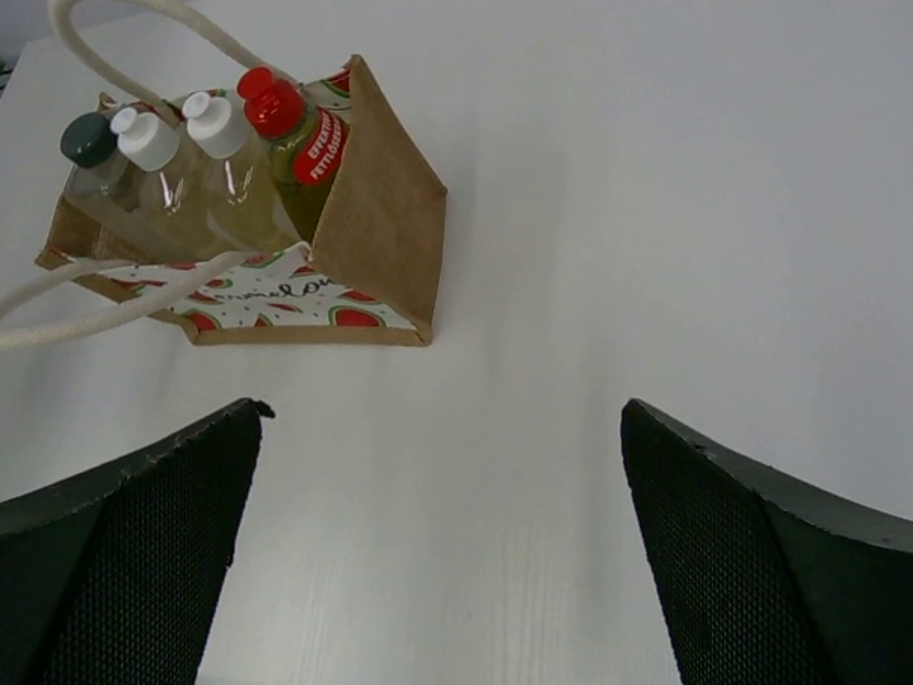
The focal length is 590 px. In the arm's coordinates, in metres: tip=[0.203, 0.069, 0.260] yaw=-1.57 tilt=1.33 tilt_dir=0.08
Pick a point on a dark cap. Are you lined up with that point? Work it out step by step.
Dark cap: pixel (86, 144)
Spot straight below the gripper: (565, 524)
Gap right in the image ≈ -0.251 m
Gap up in the image ≈ 0.209 m
Image right, in the arm's axes = (cos(yaw), sin(yaw)) = (cos(-1.57), sin(-1.57)) = (0.001, -1.000)
Image up, in the arm's axes = (-sin(yaw), cos(yaw)) = (1.000, 0.001)
Move = gap right · image right + gap up · image up = -0.251 · (0.001, -1.000) + 0.209 · (1.000, 0.001) = (0.209, 0.251) m
Goal = tip + move = (0.203, 0.069) + (0.209, 0.251) = (0.412, 0.320) m
Length of the move = √(0.209² + 0.251²) = 0.327 m
Lined up (within 0.02 m)? 0.327 ≥ 0.02, so no
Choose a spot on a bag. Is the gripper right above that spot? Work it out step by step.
Bag: pixel (363, 285)
Spot straight below the gripper: (565, 524)
Gap right in the image ≈ -0.099 m
Gap up in the image ≈ 0.131 m
Image right, in the arm's axes = (cos(yaw), sin(yaw)) = (cos(-1.57), sin(-1.57)) = (0.001, -1.000)
Image up, in the arm's axes = (-sin(yaw), cos(yaw)) = (1.000, 0.001)
Move = gap right · image right + gap up · image up = -0.099 · (0.001, -1.000) + 0.131 · (1.000, 0.001) = (0.131, 0.099) m
Goal = tip + move = (0.203, 0.069) + (0.131, 0.099) = (0.334, 0.168) m
Length of the move = √(0.131² + 0.099²) = 0.164 m
Lined up (within 0.02 m)? 0.164 ≥ 0.02, so no
